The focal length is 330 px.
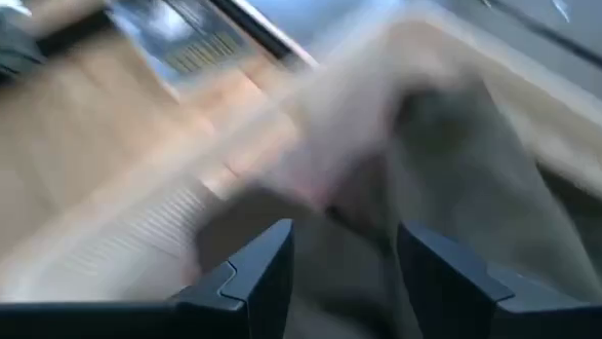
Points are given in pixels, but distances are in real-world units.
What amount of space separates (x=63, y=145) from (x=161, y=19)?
0.26 meters

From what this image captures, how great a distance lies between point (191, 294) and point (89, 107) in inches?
22.35

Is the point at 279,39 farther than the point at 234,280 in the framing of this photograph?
Yes

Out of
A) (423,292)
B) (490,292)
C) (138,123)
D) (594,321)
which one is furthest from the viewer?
(138,123)

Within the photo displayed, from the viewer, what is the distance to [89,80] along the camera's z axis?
0.55 m

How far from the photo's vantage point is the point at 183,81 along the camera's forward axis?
506 mm

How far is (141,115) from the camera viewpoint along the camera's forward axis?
0.51 meters

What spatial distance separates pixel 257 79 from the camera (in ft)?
1.71

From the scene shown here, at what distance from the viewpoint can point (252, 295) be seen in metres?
0.06

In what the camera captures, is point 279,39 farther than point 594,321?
Yes

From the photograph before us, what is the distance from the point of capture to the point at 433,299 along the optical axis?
8.0cm

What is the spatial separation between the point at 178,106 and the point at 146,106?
0.05 metres

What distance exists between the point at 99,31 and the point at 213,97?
287 mm

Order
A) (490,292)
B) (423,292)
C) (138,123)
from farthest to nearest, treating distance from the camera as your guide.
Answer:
1. (138,123)
2. (423,292)
3. (490,292)

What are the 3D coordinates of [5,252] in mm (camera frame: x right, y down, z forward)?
(-365, 102, 421)

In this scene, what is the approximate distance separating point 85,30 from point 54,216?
353 mm

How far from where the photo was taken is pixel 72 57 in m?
0.58

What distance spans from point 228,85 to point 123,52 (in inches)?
8.56

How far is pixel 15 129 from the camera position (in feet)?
1.69

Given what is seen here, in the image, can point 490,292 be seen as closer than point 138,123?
Yes

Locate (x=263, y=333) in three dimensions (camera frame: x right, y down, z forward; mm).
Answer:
(-8, 35, 70)

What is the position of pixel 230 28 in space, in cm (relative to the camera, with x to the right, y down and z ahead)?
(-11.8, -23.5, 56.4)

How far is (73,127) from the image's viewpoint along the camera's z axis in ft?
1.67
